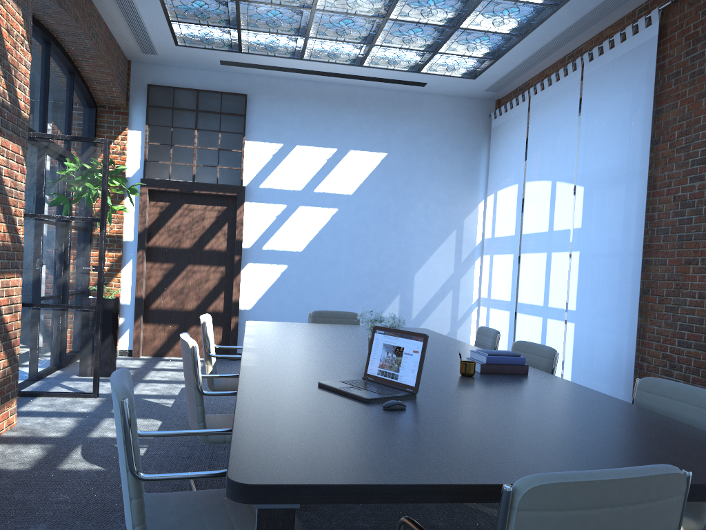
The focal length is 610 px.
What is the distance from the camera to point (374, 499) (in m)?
1.56

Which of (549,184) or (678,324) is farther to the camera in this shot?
(549,184)

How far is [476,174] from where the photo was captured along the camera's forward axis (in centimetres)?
911

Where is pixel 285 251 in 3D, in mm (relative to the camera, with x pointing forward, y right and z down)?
(8696, -967, -539)

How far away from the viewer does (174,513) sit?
2.31m

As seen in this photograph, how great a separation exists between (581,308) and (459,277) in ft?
9.67

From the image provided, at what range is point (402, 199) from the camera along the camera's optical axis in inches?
352

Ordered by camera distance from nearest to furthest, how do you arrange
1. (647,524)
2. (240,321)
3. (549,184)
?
(647,524), (549,184), (240,321)

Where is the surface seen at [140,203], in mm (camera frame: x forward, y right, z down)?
(8264, -2877, -1165)

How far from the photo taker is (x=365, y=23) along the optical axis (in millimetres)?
6592

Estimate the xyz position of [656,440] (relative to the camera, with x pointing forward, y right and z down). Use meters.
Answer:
(2.18, 1.08, 0.54)

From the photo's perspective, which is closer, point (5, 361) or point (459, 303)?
point (5, 361)

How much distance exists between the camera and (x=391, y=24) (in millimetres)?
6570

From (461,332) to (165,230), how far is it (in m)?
4.53

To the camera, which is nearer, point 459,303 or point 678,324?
point 678,324

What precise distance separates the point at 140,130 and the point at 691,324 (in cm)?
701

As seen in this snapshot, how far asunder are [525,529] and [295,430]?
2.93 ft

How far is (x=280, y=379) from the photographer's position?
9.68 ft

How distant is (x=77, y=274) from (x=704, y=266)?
543 centimetres

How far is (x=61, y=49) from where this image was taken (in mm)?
6604

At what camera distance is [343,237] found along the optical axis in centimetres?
882

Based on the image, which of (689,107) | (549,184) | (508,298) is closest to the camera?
(689,107)

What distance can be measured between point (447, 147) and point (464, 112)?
580 mm
